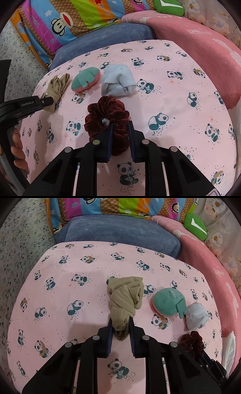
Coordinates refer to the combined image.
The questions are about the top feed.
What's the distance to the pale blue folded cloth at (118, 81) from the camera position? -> Approximately 14.3 cm.
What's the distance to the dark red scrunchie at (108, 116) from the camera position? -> Approximately 12.4 cm.
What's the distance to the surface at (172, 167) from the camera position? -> Approximately 5.0 cm.
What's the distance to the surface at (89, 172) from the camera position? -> Approximately 4.6 cm.
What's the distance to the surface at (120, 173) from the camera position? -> Approximately 10.0 cm.
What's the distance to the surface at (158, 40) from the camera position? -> Approximately 28.5 cm.
